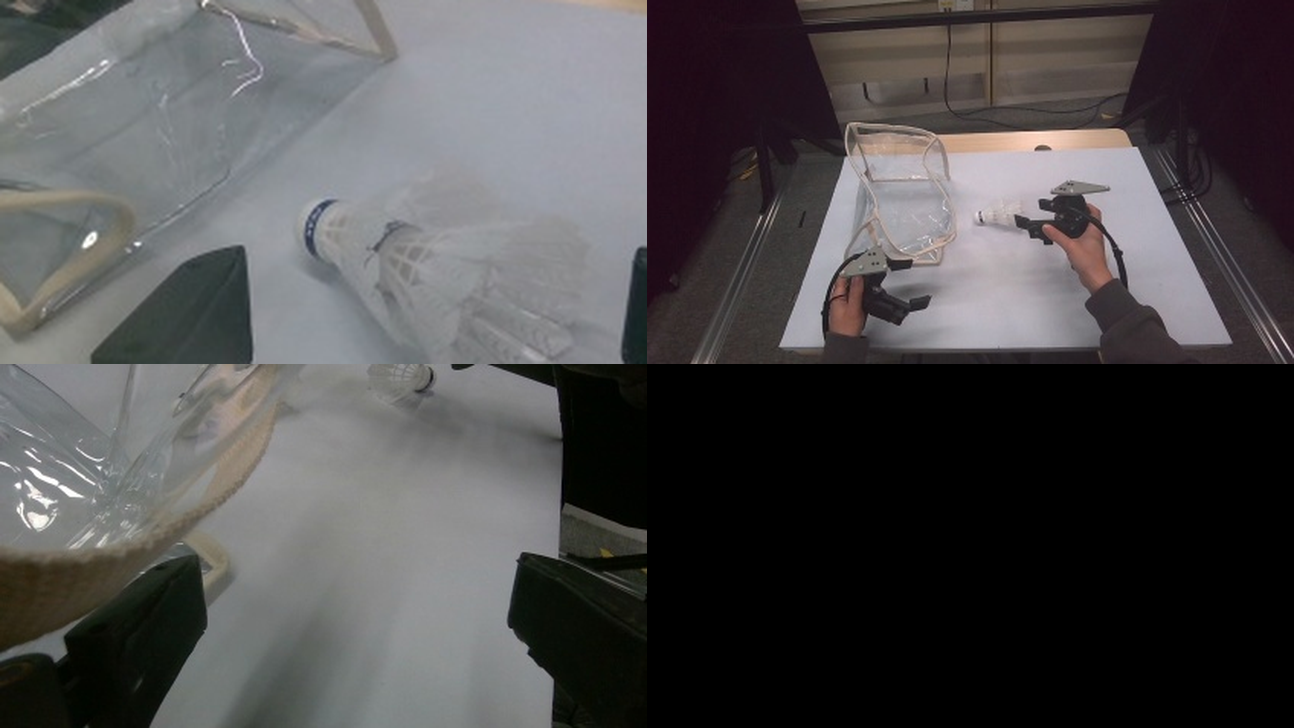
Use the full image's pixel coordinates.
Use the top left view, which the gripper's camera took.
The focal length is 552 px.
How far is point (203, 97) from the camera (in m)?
0.341
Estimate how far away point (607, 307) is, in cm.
19.2
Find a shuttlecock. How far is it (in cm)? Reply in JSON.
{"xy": [435, 287], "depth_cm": 16.2}
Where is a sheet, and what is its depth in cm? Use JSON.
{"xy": [615, 132], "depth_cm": 25.0}
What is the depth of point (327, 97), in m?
0.314
